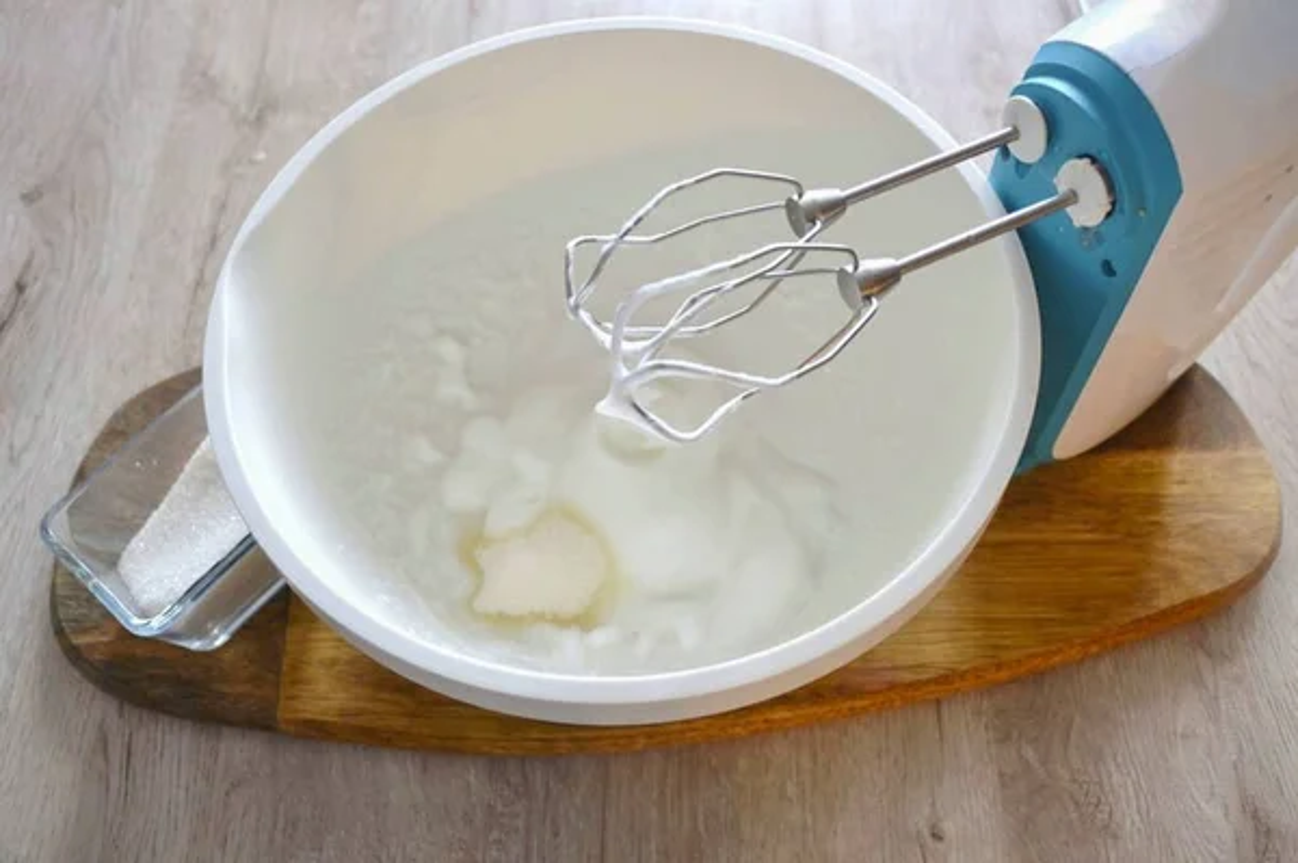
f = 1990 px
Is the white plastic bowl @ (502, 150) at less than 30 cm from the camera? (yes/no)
no
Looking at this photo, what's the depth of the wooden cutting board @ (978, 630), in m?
about 0.638 m
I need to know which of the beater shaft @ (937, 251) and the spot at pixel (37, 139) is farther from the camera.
the spot at pixel (37, 139)
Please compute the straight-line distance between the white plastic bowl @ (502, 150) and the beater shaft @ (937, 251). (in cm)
about 18.5 cm
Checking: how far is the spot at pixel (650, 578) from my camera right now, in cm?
about 65.4 cm
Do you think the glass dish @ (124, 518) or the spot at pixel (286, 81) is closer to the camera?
the glass dish @ (124, 518)
